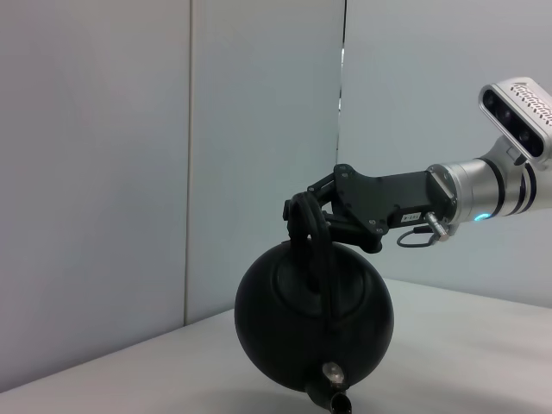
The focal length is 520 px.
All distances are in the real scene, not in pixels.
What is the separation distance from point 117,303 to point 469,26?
684 millimetres

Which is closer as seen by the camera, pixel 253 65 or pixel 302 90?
pixel 253 65

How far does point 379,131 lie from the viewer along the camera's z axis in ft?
3.124

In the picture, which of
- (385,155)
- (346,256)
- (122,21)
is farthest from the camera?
(385,155)

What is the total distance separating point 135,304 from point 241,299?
0.234 metres

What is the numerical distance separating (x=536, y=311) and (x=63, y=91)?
70.5cm

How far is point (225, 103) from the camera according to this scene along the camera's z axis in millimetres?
696

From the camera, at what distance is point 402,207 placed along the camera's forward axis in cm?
43.9

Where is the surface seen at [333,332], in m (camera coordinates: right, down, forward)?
(0.046, 0.089, 0.381)

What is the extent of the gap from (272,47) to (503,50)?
1.197 ft

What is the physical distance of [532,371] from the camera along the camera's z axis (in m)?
0.565

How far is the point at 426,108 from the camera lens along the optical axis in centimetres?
90.1

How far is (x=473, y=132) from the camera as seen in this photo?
863mm

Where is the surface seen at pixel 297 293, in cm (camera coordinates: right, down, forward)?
(2.0, 6.3, 39.4)

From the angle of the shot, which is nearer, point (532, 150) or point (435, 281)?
point (532, 150)

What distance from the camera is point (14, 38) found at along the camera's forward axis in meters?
0.451

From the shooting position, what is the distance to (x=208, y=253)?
69.9 cm

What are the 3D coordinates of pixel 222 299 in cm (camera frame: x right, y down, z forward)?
(-6.7, 12.7, 73.6)

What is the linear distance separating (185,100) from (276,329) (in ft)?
1.130

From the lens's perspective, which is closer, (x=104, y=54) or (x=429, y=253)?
(x=104, y=54)

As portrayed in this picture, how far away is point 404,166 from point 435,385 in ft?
1.598

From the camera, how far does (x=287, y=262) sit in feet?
1.339

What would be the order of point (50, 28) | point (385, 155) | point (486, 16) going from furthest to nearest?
point (385, 155)
point (486, 16)
point (50, 28)
